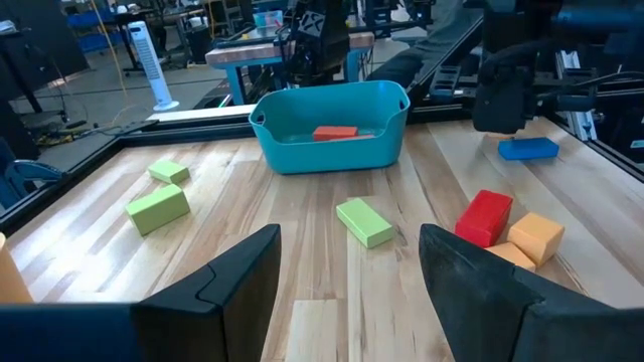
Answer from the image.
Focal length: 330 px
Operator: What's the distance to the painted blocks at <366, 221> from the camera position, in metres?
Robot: 0.319m
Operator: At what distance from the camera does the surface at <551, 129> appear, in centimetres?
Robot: 47.3cm
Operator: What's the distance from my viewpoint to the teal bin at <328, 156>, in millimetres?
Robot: 413mm
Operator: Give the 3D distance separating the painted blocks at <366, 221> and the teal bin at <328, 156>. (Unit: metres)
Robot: 0.123m
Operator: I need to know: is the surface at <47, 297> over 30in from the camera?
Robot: nope
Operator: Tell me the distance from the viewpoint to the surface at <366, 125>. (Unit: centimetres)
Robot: 51.7cm
